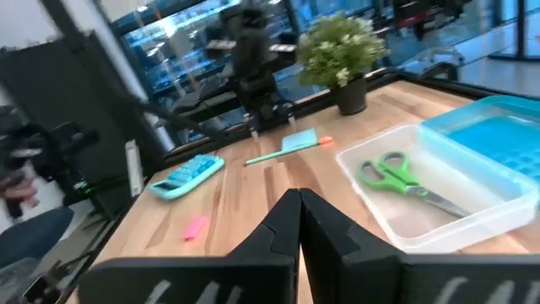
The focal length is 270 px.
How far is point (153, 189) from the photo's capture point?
589 millimetres

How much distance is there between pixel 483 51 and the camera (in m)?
3.384

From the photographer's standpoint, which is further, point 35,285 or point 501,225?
point 35,285

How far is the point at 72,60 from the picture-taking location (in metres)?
0.647

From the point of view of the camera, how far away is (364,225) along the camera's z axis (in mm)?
319

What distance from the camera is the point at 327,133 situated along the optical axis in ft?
1.946

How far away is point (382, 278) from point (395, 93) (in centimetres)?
70.6

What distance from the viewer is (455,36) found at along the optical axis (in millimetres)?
3518

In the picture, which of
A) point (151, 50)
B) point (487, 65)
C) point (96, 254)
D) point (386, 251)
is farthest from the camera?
point (151, 50)

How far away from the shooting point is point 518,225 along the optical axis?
251 mm

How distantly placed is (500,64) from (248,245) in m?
3.954

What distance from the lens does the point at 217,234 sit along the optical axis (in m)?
0.405

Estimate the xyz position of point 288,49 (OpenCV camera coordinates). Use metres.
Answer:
(0.030, -0.217, 0.579)

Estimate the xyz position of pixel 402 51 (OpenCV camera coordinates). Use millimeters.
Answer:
(1648, -1294, 3514)

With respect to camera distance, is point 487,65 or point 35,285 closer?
point 35,285

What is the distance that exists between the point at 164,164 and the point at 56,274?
0.397 meters

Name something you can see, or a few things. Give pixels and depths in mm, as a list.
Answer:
- green-handled scissors (396, 179): 361 mm

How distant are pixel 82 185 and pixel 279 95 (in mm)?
640
